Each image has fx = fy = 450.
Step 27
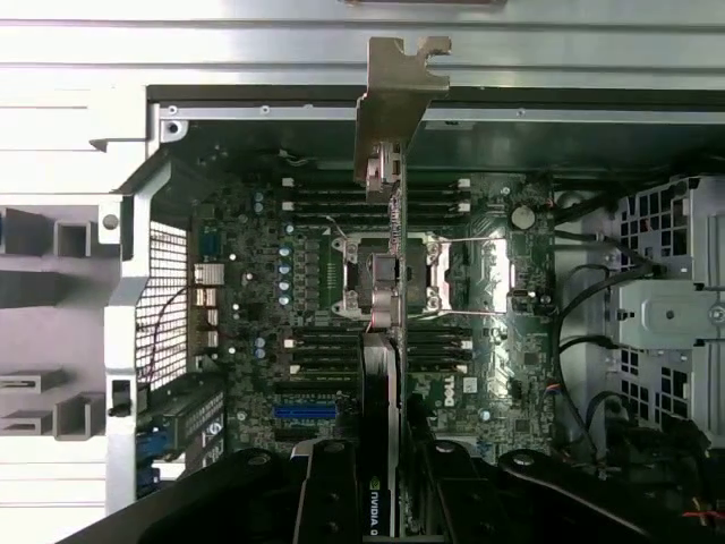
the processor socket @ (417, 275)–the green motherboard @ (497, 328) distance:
0.08 m
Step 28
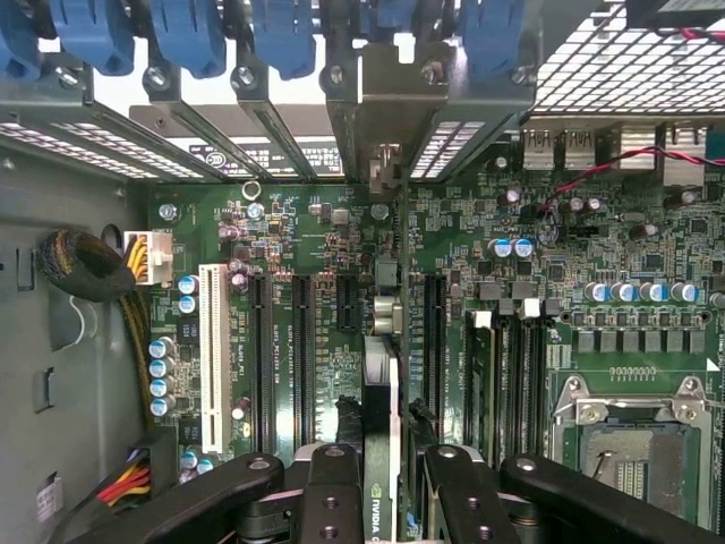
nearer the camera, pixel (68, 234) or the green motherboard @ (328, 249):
pixel (68, 234)
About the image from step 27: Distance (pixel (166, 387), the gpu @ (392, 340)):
0.23 m
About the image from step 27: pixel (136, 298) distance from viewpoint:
0.24 m
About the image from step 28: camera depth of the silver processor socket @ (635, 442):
0.21 m
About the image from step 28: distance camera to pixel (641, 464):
0.21 m
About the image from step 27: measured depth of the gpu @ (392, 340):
0.14 m
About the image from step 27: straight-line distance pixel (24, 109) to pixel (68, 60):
0.06 m
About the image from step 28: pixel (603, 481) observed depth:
0.21 m
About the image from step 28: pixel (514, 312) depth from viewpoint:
0.20 m
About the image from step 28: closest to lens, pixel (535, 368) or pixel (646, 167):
pixel (646, 167)
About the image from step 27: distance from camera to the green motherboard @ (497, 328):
0.39 m
